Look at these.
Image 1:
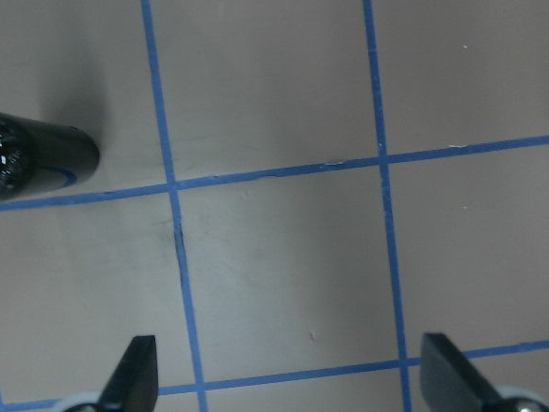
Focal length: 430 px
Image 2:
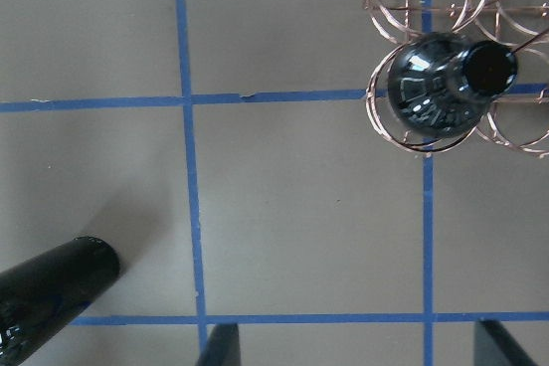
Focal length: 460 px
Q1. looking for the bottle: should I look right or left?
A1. Right

